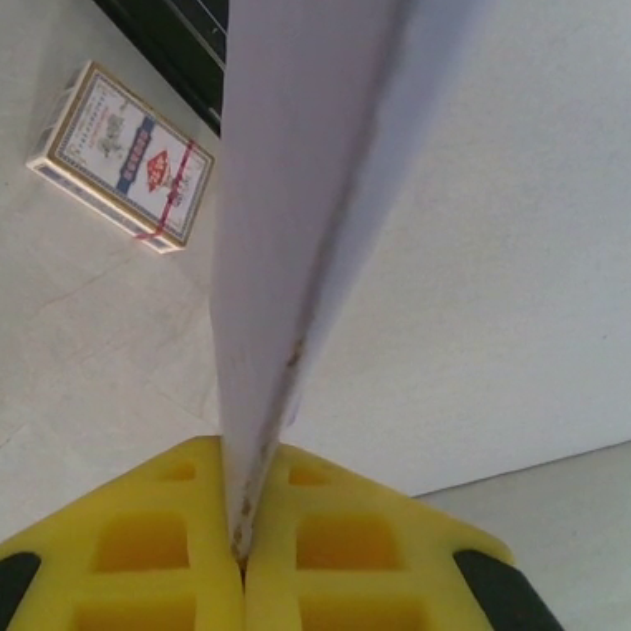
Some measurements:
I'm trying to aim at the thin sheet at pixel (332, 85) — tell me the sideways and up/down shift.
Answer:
0.5 cm right, then 6.3 cm up
